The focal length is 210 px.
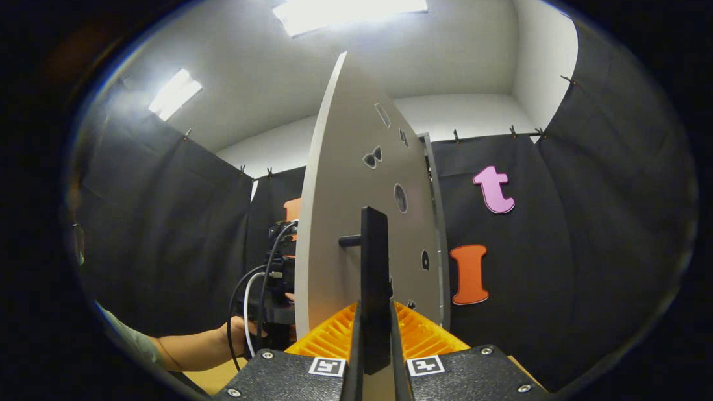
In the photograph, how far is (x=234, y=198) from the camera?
107.3 centimetres

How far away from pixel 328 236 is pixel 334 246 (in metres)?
0.01

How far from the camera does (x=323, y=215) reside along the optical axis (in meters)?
0.16

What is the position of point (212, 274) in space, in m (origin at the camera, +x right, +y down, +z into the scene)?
(-0.765, 0.424, 0.837)

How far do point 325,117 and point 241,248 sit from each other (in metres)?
0.99

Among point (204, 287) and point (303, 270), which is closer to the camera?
point (303, 270)

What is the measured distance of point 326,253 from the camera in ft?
0.50

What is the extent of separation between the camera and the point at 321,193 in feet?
0.54

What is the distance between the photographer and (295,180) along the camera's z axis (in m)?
1.04

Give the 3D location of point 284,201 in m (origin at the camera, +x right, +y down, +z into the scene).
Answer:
(-0.356, 0.003, 0.992)

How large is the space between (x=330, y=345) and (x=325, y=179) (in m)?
0.14

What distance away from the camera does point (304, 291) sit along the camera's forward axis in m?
0.12

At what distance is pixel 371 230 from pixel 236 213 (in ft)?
3.63

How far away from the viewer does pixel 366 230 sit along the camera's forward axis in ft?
0.48

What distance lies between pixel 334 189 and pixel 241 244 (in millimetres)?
981

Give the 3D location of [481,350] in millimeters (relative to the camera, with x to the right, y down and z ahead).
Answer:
(54, 75, 56)

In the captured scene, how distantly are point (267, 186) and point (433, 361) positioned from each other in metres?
1.15

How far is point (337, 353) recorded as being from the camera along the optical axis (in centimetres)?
7.3

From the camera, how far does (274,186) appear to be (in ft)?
3.48
